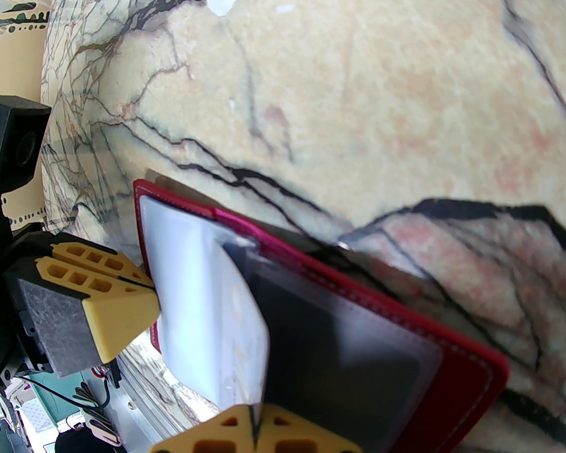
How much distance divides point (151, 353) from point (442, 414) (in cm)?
19.1

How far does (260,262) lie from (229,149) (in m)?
0.037

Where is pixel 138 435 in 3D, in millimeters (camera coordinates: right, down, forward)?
(-186, 279, 333)

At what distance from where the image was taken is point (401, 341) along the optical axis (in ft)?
0.230

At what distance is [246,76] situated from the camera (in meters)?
0.091

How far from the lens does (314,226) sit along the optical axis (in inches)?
3.40

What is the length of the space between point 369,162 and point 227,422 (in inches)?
2.89

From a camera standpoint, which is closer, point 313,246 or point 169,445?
point 169,445

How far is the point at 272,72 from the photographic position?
84mm

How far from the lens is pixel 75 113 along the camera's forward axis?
224 millimetres

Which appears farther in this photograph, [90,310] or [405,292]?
[90,310]

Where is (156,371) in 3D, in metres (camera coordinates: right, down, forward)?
(-0.088, 0.102, 0.201)

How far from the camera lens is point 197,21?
100 millimetres

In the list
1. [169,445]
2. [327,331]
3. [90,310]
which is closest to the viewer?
[169,445]

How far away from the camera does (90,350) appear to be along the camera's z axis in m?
0.121

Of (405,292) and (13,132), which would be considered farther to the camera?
(13,132)

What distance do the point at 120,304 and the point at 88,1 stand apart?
0.251 m

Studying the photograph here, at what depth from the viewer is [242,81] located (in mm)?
92

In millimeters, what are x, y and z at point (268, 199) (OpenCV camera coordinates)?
(-4, -8, 95)

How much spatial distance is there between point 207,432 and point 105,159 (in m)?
0.179

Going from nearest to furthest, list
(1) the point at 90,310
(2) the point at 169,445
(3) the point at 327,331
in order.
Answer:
(2) the point at 169,445 → (3) the point at 327,331 → (1) the point at 90,310

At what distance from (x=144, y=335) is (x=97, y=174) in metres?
0.117

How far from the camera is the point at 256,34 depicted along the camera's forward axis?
84 mm
